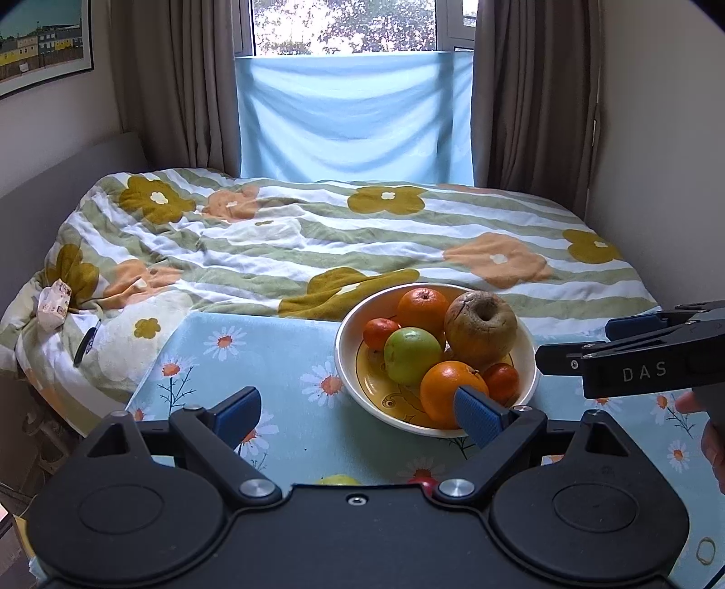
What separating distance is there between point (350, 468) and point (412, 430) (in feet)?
0.20

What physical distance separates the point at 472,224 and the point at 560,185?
68.2 cm

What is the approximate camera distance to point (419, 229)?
0.96 m

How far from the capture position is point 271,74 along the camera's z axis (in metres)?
1.24

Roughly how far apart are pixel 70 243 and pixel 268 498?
1173 mm

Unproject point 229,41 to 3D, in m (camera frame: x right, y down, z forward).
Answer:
(-0.563, -1.212, 1.049)

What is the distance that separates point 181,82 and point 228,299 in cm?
117.8

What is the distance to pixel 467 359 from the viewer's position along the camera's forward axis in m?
0.29

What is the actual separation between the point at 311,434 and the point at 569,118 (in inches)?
60.30

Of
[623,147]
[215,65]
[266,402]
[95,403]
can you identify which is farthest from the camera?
[215,65]

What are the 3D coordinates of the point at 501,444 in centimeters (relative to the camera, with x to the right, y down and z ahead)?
(3.8, 3.4, 7.8)

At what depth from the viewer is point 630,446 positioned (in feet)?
0.22

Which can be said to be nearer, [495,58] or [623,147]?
[623,147]

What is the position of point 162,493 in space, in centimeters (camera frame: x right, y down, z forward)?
(-3.9, 3.6, 5.3)

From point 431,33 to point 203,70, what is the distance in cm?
102.5

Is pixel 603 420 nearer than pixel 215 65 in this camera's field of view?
Yes

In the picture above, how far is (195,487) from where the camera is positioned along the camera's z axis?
5.7 centimetres

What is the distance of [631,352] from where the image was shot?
0.12 m

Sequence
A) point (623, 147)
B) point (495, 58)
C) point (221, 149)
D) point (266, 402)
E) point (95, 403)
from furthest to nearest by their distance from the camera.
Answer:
point (221, 149)
point (495, 58)
point (623, 147)
point (95, 403)
point (266, 402)

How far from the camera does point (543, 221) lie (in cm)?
100.6

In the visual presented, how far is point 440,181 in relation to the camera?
150.5 centimetres

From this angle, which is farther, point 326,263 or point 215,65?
point 215,65

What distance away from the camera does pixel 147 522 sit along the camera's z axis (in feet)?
0.14
